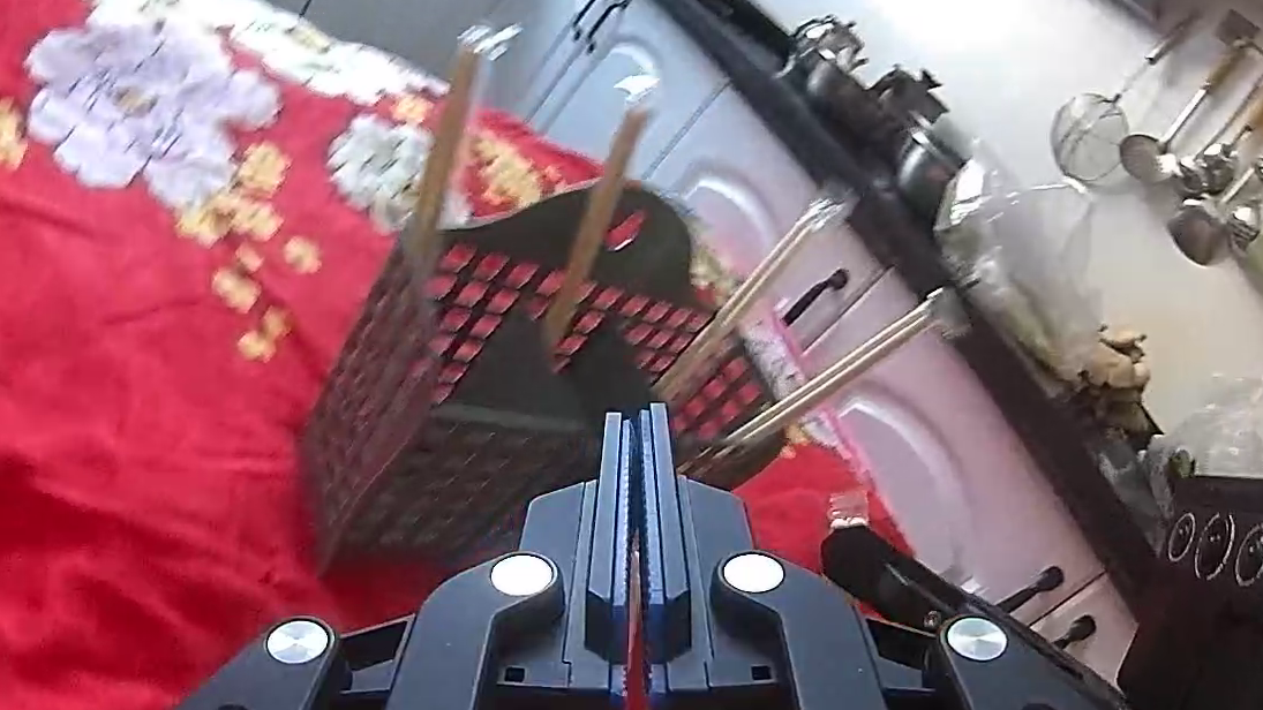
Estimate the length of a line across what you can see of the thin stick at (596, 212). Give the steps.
Physical size ~ 9.7 cm
Opposite edges: (546, 347), (639, 102)
Apparent size = sqrt((639 - 546)**2 + (347 - 102)**2) = 262 px
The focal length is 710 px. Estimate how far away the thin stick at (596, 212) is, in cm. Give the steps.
Distance from the camera = focal length * physical size / apparent size = 710 * 9.7 / 262 = 26.3 cm
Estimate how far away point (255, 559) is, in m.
0.22
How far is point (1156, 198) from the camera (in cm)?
94.3
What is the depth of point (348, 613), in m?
0.23
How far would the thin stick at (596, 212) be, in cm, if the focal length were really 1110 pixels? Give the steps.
Distance from the camera = focal length * physical size / apparent size = 1110 * 9.7 / 262 = 41.1 cm
